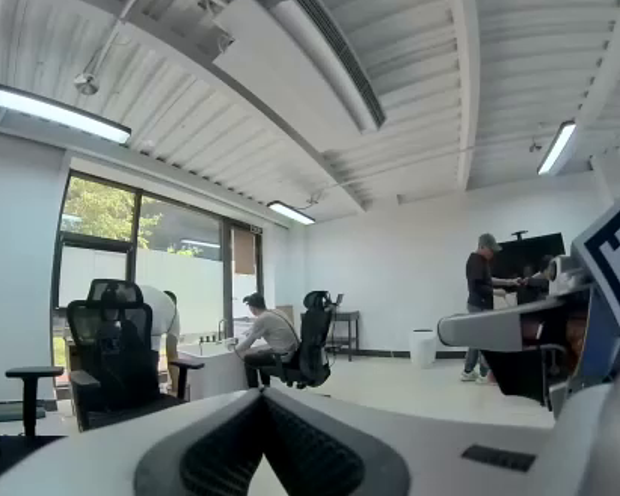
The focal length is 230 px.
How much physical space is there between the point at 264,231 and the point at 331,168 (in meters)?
2.03

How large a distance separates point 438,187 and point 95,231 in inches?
207.99

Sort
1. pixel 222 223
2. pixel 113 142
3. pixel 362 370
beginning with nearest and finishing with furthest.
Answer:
pixel 113 142 < pixel 362 370 < pixel 222 223

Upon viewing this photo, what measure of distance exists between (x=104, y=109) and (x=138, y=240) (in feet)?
5.34

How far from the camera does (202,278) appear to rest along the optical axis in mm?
3256

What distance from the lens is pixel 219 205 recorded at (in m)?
3.48

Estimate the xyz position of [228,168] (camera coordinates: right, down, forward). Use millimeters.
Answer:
(-1088, -1138, 2971)

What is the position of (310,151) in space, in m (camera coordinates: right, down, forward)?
(0.025, -1.121, 2.612)

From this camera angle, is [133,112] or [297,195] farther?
[297,195]

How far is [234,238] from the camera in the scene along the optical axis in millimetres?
3982

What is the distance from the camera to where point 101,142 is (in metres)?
1.81

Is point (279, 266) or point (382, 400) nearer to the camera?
point (382, 400)

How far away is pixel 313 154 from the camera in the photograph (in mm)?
2671

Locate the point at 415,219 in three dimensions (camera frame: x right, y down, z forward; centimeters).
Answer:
(196.1, -54.5, 423.6)

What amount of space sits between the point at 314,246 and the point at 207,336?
284.8 centimetres

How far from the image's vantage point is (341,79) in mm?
1559

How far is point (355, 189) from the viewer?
401.0 centimetres

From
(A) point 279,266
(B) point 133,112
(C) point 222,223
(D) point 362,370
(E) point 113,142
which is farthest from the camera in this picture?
(A) point 279,266

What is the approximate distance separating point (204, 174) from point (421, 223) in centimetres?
377.7

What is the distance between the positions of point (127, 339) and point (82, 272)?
1673mm

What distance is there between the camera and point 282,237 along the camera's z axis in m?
4.89

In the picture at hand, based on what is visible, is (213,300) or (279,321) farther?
(213,300)

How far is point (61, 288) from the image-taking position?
4.857ft
